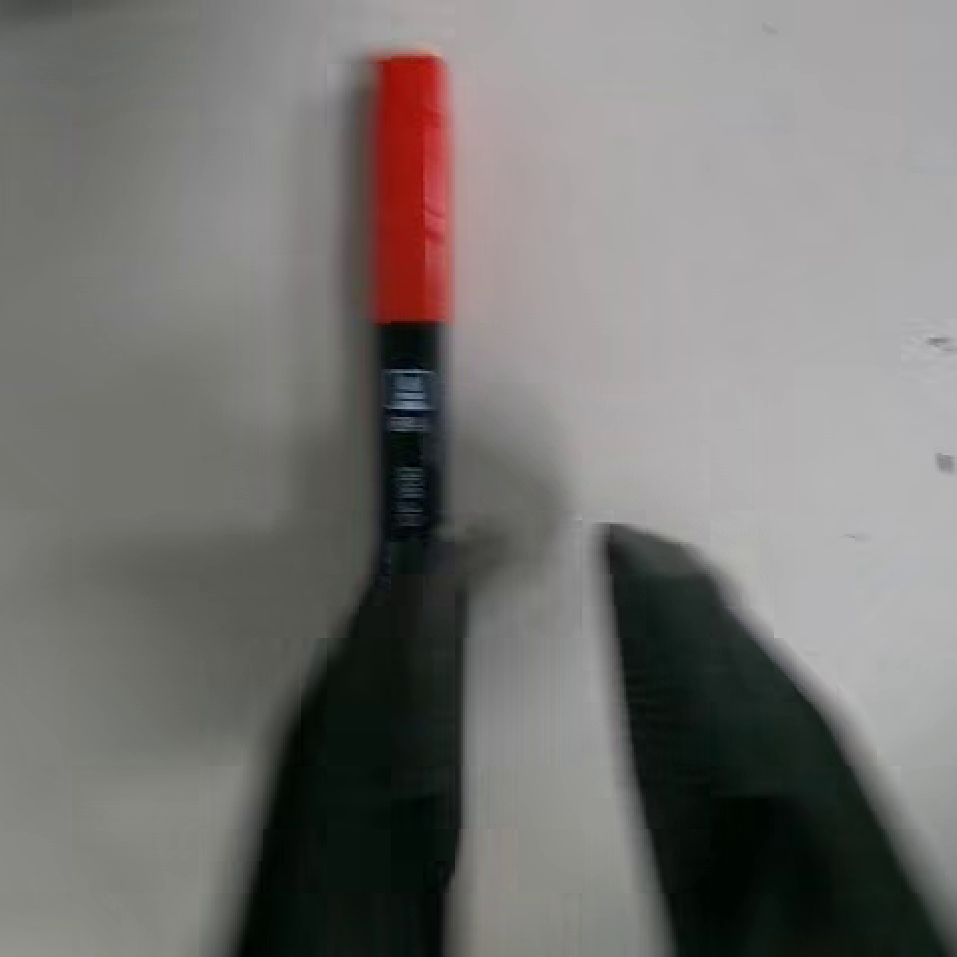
Query: I'm curious how long the red cap near (411, 174) is. Answer in centimeters.
Result: ~3.2 cm
